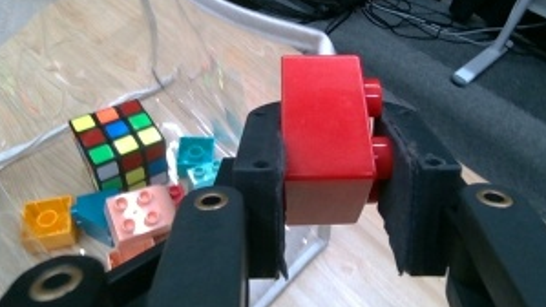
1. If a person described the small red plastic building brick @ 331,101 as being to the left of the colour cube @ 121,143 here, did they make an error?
yes
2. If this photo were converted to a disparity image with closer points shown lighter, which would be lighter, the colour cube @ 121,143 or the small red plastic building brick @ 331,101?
the small red plastic building brick
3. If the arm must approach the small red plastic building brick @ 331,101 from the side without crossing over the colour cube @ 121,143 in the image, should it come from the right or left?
right
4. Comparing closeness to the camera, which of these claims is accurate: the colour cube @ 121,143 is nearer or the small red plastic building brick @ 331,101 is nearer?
the small red plastic building brick is nearer
